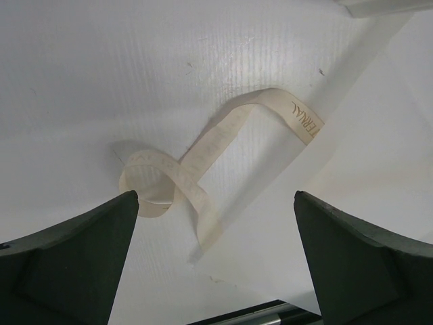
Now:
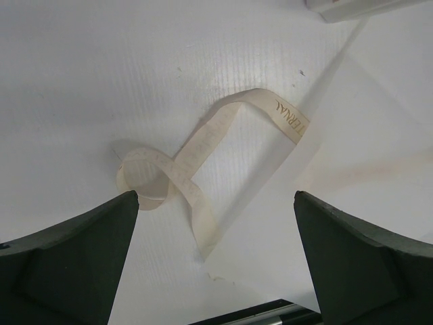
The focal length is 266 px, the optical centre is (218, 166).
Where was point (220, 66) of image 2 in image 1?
[234, 62]
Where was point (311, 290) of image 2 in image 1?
[311, 291]
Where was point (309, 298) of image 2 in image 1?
[308, 298]
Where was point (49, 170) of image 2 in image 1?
[43, 172]
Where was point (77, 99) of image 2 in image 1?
[74, 95]
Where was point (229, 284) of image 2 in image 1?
[231, 285]
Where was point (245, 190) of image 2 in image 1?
[253, 194]
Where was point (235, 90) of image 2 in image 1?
[249, 89]
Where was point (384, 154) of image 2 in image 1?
[396, 158]
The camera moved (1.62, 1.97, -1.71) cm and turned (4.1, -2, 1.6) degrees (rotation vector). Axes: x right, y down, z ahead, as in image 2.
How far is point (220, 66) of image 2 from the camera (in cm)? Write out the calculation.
In image 1: (234, 62)
Lens distortion: small
Corrected for the turn = (234, 62) rotated by (-4.1, 2, -1.6) degrees = (240, 83)
Shift in x = 240 - 220 = 20 px
Pixels from centre = 240 - 218 = 22 px
Depth = (focal length * move right - pixels from centre * move ahead) / shift = (266 * 1.62 - 22 * (-1.71)) / 20 = (430.92 - (-37.62)) / 20 = 468.54 / 20 = 23.4 cm
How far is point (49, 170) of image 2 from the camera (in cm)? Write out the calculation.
In image 1: (43, 172)
Lens distortion: small
Corrected for the turn = (43, 172) rotated by (-4.1, 2, -1.6) degrees = (56, 195)
Shift in y = 195 - 170 = 25 px
Pixels from centre = 195 - 166 = 29 px
Depth = (focal length * move down - pixels from centre * move ahead) / shift = (266 * 1.97 - 29 * (-1.71)) / 25 = (524.02 - (-49.59)) / 25 = 573.61 / 25 = 22.9 cm
